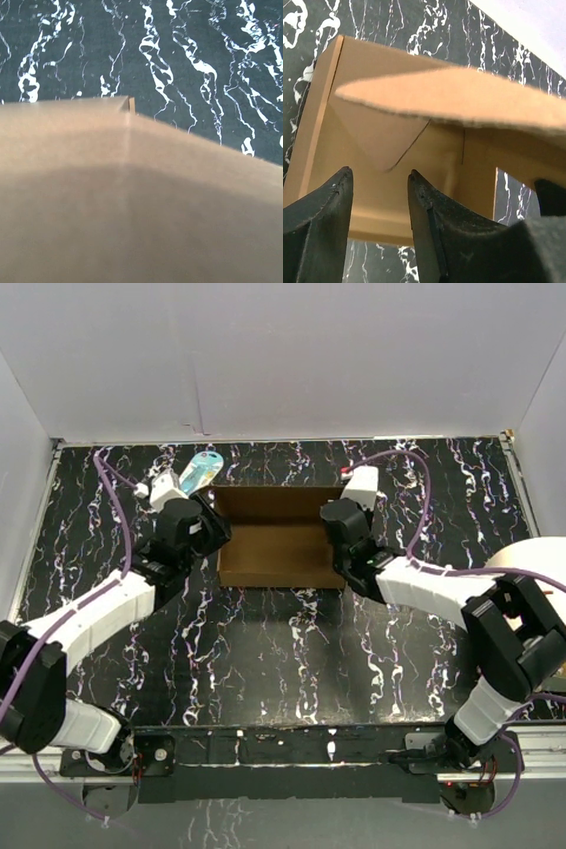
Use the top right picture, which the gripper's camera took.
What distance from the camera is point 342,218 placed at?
0.379 ft

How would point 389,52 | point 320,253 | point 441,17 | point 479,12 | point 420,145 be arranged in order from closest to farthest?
1. point 320,253
2. point 389,52
3. point 420,145
4. point 441,17
5. point 479,12

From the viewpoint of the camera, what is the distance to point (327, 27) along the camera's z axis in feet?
0.955

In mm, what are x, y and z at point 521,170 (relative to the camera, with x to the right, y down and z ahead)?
(118, 36, 341)

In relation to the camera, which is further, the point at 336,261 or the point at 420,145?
the point at 420,145

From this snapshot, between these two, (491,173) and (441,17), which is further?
(441,17)

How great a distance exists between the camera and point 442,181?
0.390 metres

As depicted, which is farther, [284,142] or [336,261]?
[284,142]

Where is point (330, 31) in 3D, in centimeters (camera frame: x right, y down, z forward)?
(-11.1, -13.0, 29.3)

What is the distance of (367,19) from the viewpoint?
332mm

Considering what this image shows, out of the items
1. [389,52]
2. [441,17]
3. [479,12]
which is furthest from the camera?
[479,12]

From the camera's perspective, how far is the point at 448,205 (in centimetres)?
9.4

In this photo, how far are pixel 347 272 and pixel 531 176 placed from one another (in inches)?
9.47

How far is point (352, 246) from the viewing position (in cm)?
28.1

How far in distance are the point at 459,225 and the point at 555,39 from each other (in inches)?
26.55

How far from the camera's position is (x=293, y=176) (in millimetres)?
218

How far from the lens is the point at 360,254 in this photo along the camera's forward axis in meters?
0.286

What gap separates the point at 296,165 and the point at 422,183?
5.99 inches

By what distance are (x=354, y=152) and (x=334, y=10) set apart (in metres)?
0.174

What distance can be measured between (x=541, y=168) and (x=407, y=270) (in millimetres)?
203

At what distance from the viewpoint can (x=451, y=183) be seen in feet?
1.322

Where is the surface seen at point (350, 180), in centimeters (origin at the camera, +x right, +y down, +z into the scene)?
(-4.2, 2.2, 14.1)

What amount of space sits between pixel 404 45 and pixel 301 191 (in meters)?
0.260
